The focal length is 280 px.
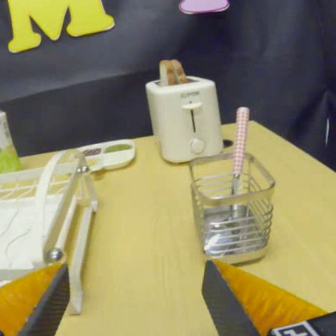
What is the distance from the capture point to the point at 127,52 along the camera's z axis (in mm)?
738

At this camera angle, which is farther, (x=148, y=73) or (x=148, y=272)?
(x=148, y=73)

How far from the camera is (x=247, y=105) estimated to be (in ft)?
2.769

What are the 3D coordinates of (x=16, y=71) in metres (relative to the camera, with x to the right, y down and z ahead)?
(-0.458, -0.342, 0.708)

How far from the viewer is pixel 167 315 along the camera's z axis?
0.206m

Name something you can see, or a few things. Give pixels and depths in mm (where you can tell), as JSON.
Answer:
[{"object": "spoon", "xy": [239, 163], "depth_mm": 279}, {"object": "toaster", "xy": [185, 118], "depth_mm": 489}, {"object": "small tray", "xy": [107, 153], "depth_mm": 613}, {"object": "wire basket", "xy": [231, 209]}]

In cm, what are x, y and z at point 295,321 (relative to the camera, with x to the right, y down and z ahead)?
(5.1, 6.8, 8.2)

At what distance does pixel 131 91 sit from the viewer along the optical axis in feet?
2.569

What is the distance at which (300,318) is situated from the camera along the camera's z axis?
0.273 ft

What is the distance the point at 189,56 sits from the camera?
30.13 inches

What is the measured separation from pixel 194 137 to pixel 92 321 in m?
0.389

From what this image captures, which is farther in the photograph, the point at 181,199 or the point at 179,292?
the point at 181,199

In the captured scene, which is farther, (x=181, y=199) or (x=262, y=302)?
(x=181, y=199)

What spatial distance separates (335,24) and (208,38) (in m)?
0.440

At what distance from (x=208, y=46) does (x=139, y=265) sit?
0.739 meters

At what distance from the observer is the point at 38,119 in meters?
0.774

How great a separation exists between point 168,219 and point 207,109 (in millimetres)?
246

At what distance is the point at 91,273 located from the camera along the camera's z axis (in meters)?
0.267
